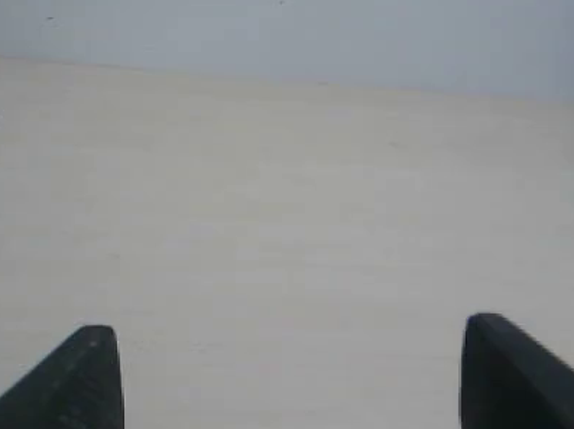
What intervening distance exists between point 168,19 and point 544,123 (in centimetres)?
37.4

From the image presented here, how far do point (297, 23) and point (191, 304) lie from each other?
342 mm

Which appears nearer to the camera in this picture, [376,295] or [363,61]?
[376,295]

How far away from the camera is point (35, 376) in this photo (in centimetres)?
9.9

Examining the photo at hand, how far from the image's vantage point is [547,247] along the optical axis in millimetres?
513

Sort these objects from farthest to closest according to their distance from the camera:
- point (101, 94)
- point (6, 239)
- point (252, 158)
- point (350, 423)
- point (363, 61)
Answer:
point (363, 61) > point (101, 94) > point (252, 158) > point (6, 239) > point (350, 423)

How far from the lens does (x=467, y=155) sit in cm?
61.7

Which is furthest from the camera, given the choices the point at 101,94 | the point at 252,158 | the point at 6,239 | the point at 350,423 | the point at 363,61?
the point at 363,61

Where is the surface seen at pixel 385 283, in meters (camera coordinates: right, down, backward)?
(0.061, 0.043, -0.449)

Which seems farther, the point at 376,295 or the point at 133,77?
the point at 133,77

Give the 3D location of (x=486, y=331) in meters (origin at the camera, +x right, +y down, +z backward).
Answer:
(0.030, 0.018, -0.110)

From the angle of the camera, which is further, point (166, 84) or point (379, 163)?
point (166, 84)

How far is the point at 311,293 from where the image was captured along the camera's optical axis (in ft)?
1.417

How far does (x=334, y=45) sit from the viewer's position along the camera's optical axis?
672mm

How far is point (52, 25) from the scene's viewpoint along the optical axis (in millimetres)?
638

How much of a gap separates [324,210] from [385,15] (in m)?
0.244

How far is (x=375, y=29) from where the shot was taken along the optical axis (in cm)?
66.5

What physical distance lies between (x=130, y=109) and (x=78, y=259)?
20.8cm

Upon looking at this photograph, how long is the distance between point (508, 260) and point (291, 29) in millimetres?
302

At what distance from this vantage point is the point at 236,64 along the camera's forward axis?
2.218 feet

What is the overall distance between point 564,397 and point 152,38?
2.017ft

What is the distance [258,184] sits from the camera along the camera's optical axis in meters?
0.528

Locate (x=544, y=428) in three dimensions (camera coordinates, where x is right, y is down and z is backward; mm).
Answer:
(31, 26, -89)
